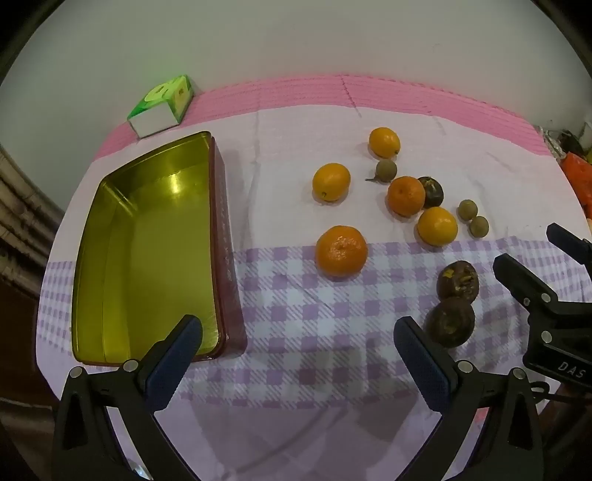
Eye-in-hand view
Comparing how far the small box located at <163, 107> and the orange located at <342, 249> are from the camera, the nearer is the orange.
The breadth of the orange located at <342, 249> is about 4.1 centimeters.
